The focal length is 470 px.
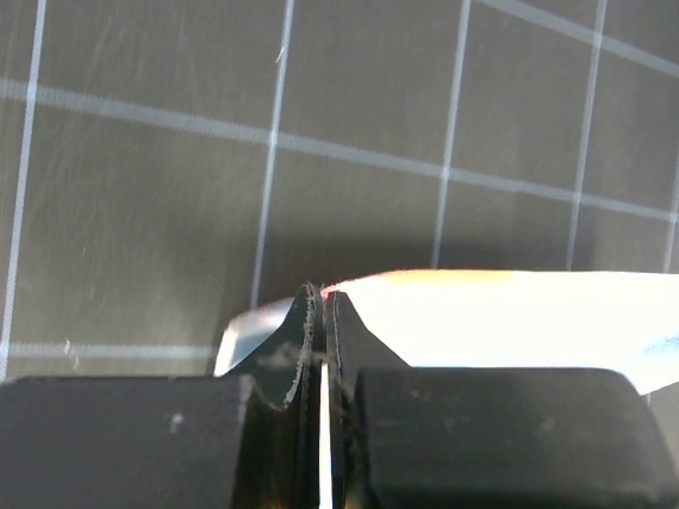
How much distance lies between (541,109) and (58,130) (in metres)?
0.272

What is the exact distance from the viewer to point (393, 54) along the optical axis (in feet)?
0.832

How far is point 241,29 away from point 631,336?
24.3 centimetres

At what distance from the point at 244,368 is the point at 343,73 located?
0.647ft

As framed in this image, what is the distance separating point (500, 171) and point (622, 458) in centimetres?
27.8

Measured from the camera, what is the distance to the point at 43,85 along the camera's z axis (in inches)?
7.52

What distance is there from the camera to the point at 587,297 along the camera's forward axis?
0.778 feet

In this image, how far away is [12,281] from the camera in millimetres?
193

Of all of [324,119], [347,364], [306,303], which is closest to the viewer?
[347,364]

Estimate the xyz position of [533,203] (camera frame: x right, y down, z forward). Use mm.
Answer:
(125, -33, 301)

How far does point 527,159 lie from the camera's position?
0.974 feet

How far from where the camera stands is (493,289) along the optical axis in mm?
227

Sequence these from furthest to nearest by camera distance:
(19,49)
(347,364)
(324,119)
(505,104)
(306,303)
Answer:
(505,104) > (324,119) > (19,49) > (306,303) > (347,364)

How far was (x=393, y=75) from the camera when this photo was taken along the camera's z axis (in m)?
0.255

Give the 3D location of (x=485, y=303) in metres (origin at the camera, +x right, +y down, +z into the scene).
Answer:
(0.069, 0.023, 0.223)

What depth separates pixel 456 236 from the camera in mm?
280

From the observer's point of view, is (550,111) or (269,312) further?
(550,111)

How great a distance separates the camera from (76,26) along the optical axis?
19.4cm

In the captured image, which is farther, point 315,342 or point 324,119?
point 324,119

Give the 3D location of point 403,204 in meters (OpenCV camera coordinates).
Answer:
(0.036, -0.028, 0.264)

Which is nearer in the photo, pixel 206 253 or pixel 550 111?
pixel 206 253

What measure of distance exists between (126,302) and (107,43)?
114mm

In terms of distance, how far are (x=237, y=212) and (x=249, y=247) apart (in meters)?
0.018
